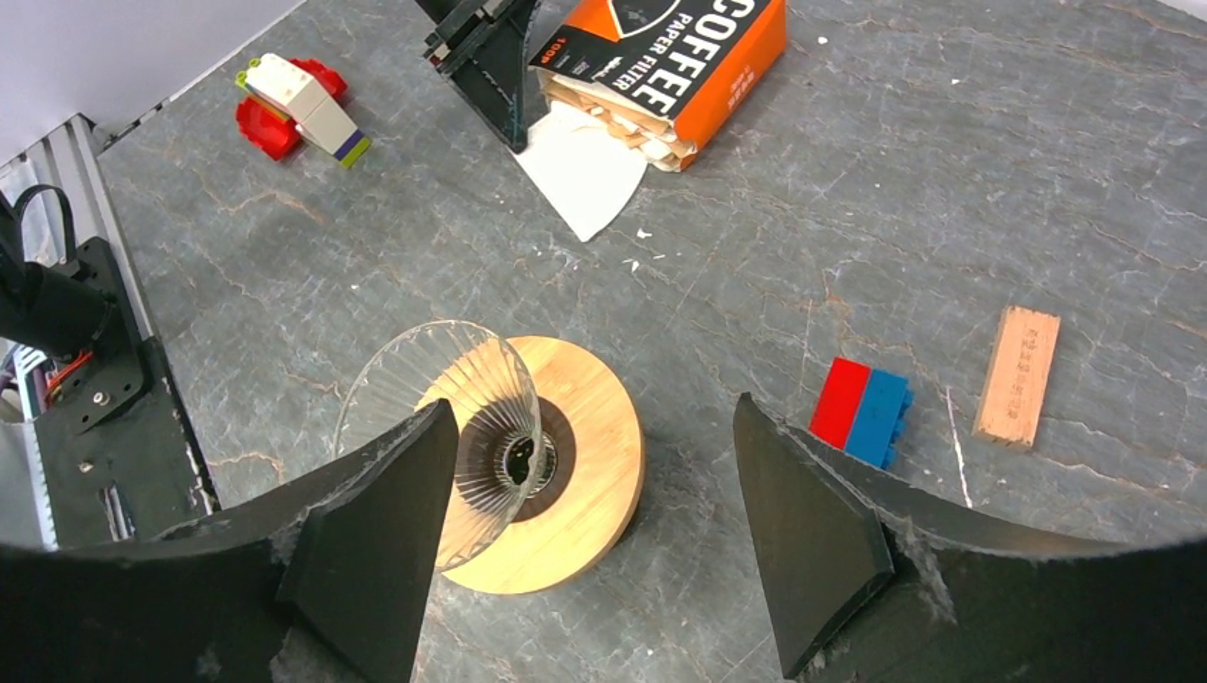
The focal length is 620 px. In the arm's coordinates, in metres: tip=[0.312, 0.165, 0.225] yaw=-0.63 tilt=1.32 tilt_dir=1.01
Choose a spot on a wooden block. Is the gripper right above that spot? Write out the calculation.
Wooden block: at (1019, 362)
Going straight down, the gripper lands at: (689, 531)
Error right in the image ≈ 0.179 m
Error up in the image ≈ 0.077 m
Image right, in the arm's axes = (cos(yaw), sin(yaw)) = (cos(-0.63), sin(-0.63)) = (0.808, -0.589)
Image up, in the arm's axes = (-sin(yaw), cos(yaw)) = (0.589, 0.808)
Move = error right × image right + error up × image up = 0.179 × (0.808, -0.589) + 0.077 × (0.589, 0.808) = (0.190, -0.043) m
Target = tip + move = (0.312, 0.165) + (0.190, -0.043) = (0.502, 0.122) m
Distance to move = √(0.190² + (-0.043)²) = 0.195 m
Lined up (within 0.02 m)? 0.195 ≥ 0.02, so no
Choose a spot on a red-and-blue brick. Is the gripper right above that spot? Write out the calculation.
Red-and-blue brick: at (866, 401)
Going straight down, the gripper lands at: (689, 531)
Error right in the image ≈ 0.097 m
Error up in the image ≈ 0.057 m
Image right, in the arm's axes = (cos(yaw), sin(yaw)) = (cos(-0.63), sin(-0.63)) = (0.808, -0.589)
Image up, in the arm's axes = (-sin(yaw), cos(yaw)) = (0.589, 0.808)
Move = error right × image right + error up × image up = 0.097 × (0.808, -0.589) + 0.057 × (0.589, 0.808) = (0.112, -0.011) m
Target = tip + move = (0.312, 0.165) + (0.112, -0.011) = (0.424, 0.154) m
Distance to move = √(0.112² + (-0.011)²) = 0.113 m
Lined up (within 0.02 m)? 0.113 ≥ 0.02, so no
